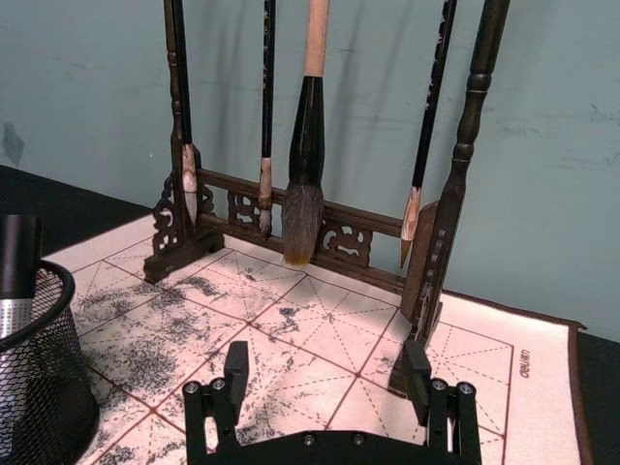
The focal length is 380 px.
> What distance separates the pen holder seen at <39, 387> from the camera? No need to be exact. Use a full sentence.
From the viewpoint of this photo, the pen holder seen at <39, 387> is 180 millimetres away.
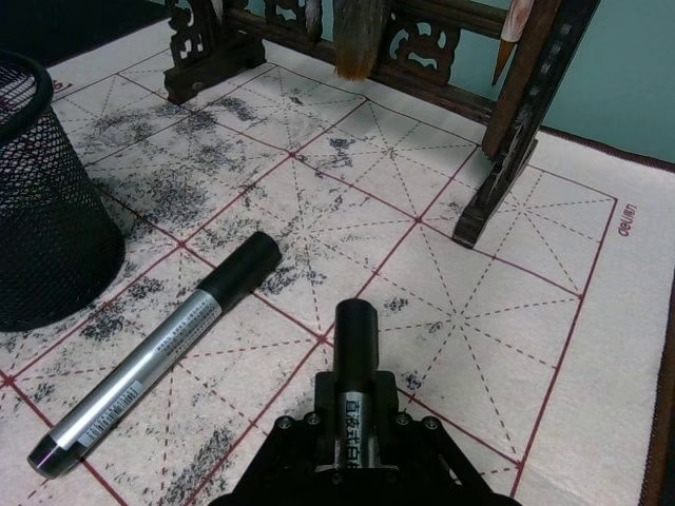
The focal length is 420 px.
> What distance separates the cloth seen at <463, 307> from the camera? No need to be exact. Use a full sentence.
From the viewpoint of this photo, the cloth seen at <463, 307> is 215 millimetres away.
